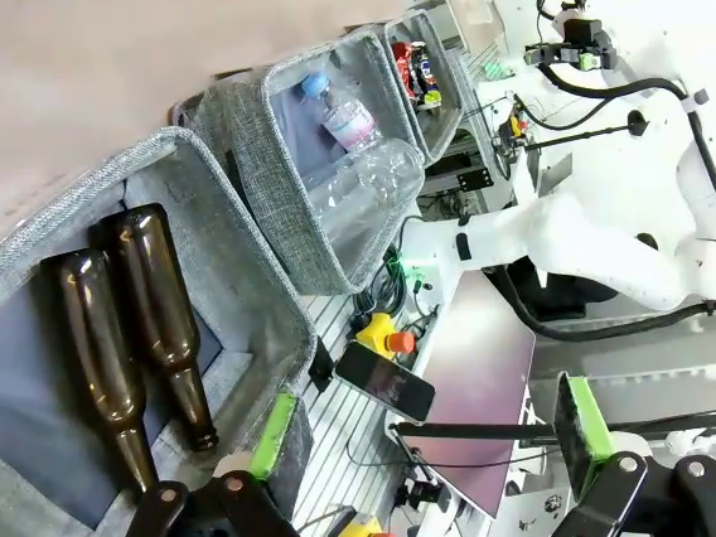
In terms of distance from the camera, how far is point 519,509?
1022 millimetres

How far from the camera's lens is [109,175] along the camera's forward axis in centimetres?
25.0

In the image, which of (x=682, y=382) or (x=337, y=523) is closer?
(x=337, y=523)

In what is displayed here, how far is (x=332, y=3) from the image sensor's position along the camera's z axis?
650 millimetres

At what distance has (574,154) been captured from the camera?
264.3cm

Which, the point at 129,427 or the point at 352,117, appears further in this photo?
the point at 352,117

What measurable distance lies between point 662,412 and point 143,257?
3105mm

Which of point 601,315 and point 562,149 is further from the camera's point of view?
point 601,315

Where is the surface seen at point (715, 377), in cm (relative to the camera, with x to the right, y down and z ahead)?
(232.7, 70.0, 227.0)

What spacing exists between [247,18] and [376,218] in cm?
29.0

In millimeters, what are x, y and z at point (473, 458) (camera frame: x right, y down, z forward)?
(247, 405, 901)

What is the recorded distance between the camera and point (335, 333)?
2.615 ft

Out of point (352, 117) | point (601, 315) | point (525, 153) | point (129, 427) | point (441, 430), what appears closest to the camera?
point (129, 427)

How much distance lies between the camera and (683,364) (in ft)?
8.259

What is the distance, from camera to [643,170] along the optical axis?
251.6cm

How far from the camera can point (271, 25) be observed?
0.519 m

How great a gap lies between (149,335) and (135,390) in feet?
0.133

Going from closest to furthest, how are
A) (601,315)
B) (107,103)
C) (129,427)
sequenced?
(129,427), (107,103), (601,315)

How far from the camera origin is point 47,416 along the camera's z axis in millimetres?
255

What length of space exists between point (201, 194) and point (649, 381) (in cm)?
322.3

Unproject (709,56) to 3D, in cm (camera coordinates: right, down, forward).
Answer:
(236.5, -143.9, 218.3)

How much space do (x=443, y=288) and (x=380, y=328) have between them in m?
0.259

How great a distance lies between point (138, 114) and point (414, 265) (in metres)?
0.711
